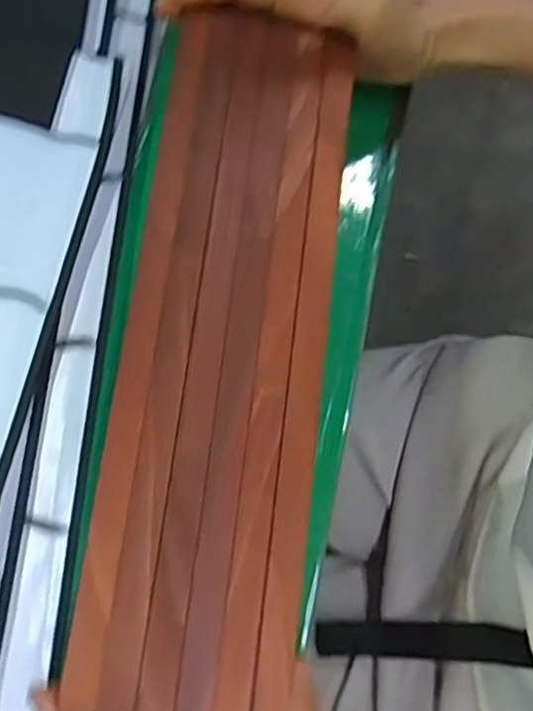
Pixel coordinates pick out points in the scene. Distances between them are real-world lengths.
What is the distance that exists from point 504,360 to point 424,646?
0.203 m

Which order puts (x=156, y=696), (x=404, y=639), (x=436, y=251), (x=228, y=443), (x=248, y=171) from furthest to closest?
(x=436, y=251) > (x=404, y=639) > (x=248, y=171) > (x=228, y=443) > (x=156, y=696)

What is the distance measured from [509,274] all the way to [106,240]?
89.5 centimetres

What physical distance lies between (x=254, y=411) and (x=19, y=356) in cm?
13.8

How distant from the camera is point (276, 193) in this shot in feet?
1.080

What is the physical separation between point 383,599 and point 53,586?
0.760 feet

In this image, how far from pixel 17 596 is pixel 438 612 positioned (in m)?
0.274

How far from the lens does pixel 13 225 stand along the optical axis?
365mm

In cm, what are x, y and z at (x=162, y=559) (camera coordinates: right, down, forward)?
(-4.3, 8.5, 27.5)

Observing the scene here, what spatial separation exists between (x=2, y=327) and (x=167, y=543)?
15.6 centimetres

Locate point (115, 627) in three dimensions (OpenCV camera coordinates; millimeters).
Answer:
(-61, 110, 266)

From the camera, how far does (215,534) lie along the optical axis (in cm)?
27.9

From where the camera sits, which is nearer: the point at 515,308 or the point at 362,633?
the point at 362,633

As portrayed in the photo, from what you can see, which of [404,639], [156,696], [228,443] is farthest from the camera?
[404,639]

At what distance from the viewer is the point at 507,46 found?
1.197 ft

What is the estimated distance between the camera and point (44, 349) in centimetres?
35.6

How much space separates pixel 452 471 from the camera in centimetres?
46.1

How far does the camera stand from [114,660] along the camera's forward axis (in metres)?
0.261

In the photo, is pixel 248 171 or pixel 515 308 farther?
pixel 515 308

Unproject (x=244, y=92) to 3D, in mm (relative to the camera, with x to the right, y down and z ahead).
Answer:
(-12, -129, 339)

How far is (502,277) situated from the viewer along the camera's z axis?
113.4 cm

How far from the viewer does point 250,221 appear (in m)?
0.323
